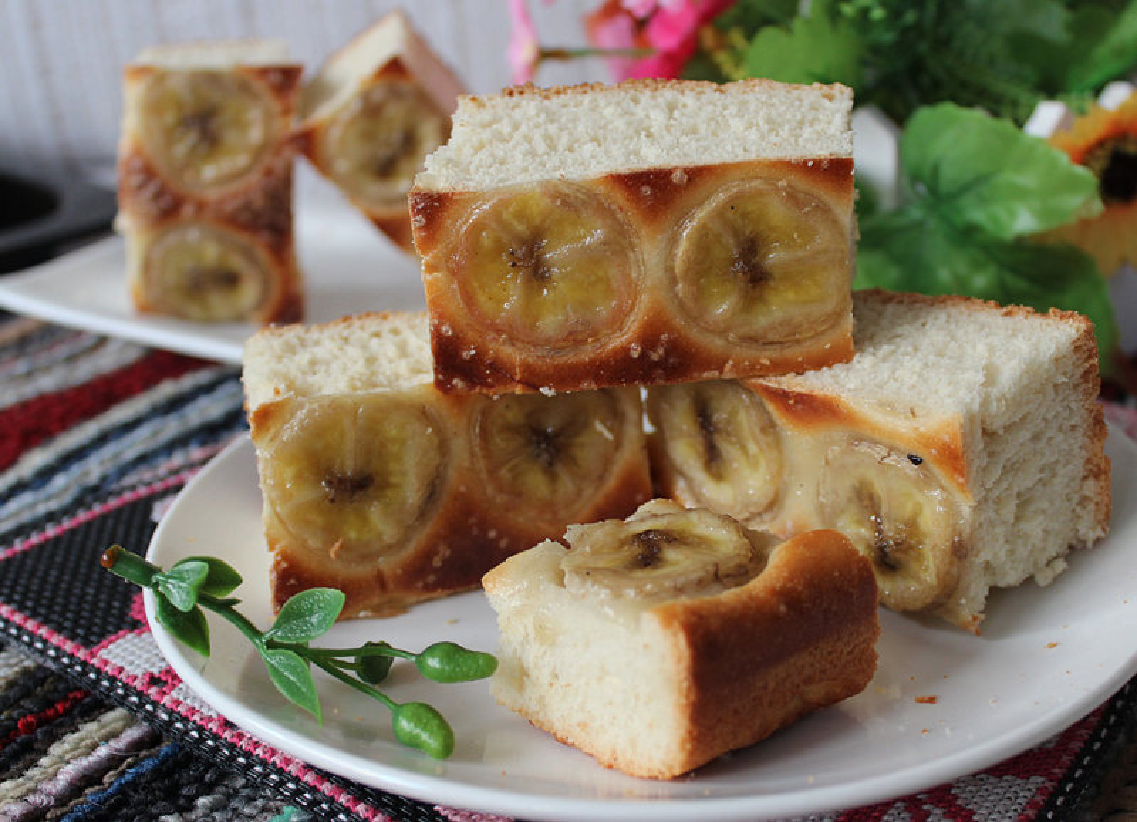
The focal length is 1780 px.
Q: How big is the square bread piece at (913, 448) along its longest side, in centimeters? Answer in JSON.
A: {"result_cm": 7.1}
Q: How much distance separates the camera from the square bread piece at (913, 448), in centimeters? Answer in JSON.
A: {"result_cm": 27.0}
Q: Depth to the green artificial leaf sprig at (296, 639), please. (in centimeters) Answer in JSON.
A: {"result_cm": 25.4}
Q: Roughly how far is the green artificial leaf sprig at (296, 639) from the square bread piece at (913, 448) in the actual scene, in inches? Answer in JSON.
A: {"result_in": 3.8}
